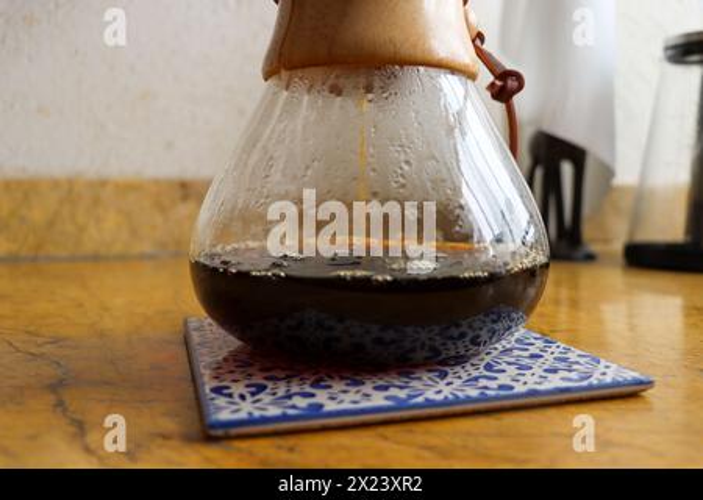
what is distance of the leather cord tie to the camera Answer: 42.4 cm
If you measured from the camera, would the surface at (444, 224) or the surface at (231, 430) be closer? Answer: the surface at (231, 430)
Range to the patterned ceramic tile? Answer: 35.9 cm
